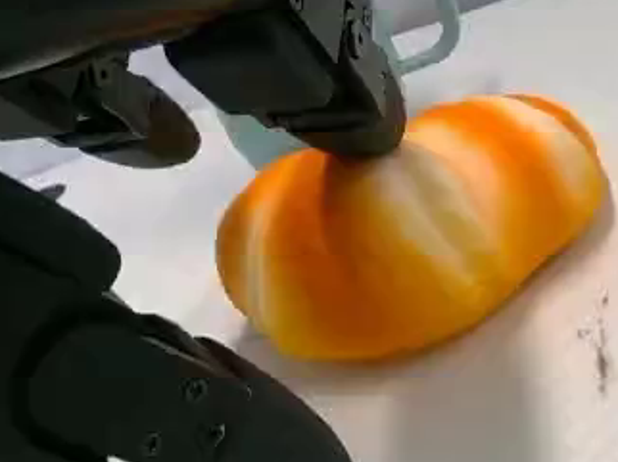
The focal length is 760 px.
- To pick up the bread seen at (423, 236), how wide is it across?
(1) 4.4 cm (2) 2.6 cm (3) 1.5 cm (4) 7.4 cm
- 1
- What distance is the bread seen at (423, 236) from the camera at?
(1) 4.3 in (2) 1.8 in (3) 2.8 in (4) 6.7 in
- 4
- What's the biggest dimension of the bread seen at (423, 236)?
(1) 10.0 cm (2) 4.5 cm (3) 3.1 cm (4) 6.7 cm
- 1
